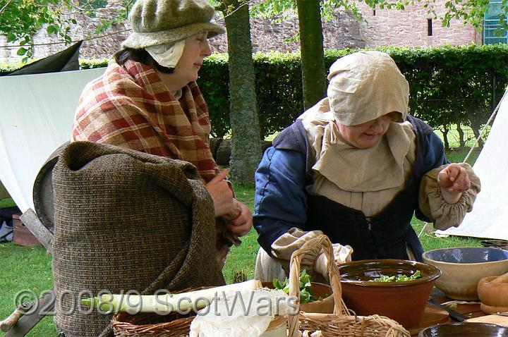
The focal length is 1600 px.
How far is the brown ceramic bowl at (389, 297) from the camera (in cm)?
447.2
